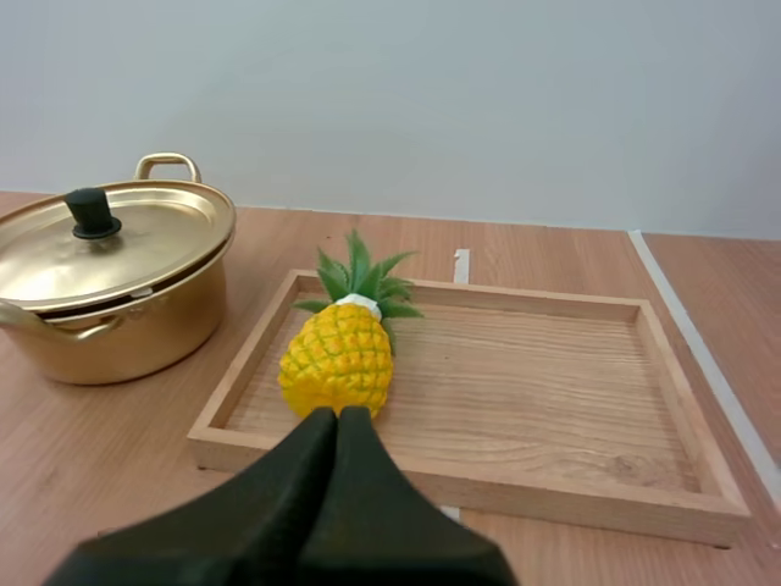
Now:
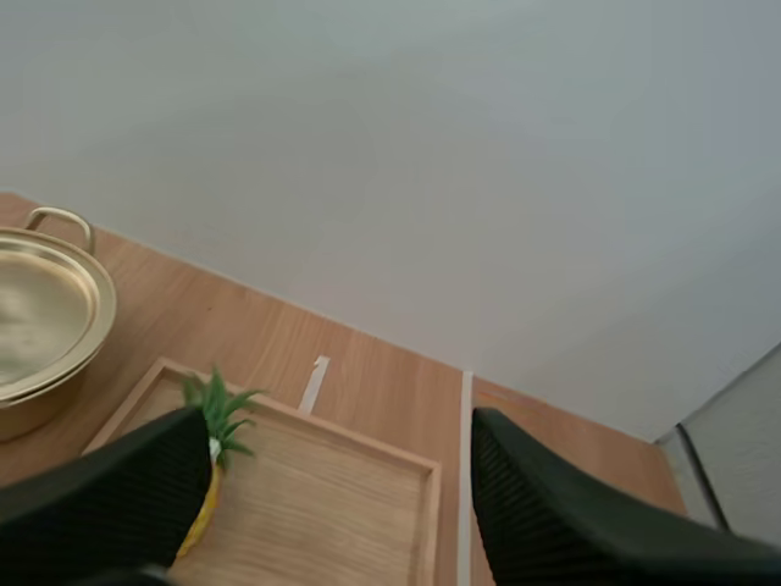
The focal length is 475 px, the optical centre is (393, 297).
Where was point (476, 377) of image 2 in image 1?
[645, 233]
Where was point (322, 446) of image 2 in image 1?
[494, 316]
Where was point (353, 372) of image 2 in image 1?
[500, 255]
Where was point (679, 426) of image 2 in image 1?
out of view
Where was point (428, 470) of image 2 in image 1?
[634, 310]
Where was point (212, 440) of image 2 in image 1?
[368, 300]
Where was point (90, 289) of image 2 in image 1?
[206, 206]
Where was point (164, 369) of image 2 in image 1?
[298, 278]
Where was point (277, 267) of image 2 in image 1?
[384, 179]
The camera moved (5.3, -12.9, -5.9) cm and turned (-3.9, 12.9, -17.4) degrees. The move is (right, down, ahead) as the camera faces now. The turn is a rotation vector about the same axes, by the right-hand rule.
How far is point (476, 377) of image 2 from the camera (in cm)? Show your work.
Same point in image 1: (645, 233)
Lens distortion: small
With the camera's turn undone = (645, 233) rotated by (3.9, -12.9, 17.4) degrees = (534, 264)
Disparity in y = 264 - 377 = -113 px
Pixels from centre = 264 - 297 = -33 px
Depth = (focal length × move down - pixels from centre × move ahead) / disparity = (475 × (-12.9) - (-33) × (-5.9)) / (-113) = (-6127.5 - 194.7) / (-113) = -6322.2 / (-113) = 55.9 cm
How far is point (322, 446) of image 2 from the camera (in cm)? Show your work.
Same point in image 1: (494, 316)
Lens distortion: small
With the camera's turn undone = (494, 316) rotated by (3.9, -12.9, 17.4) degrees = (382, 297)
Disparity in y = 297 - 446 = -149 px
Pixels from centre = 297 - 297 = 0 px
Depth = (focal length × move down - pixels from centre × move ahead) / disparity = (475 × (-12.9) - 0 × (-5.9)) / (-149) = (-6127.5 - 0) / (-149) = -6127.5 / (-149) = 41.1 cm
